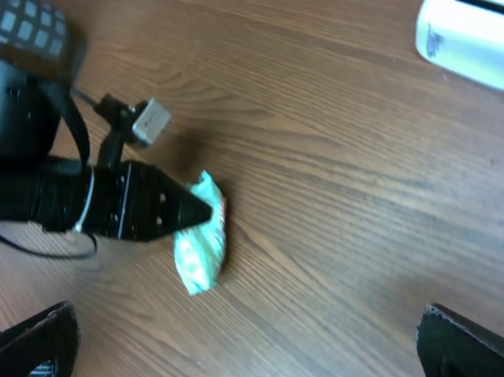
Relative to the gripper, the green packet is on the left.
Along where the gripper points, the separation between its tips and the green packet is 24 cm.
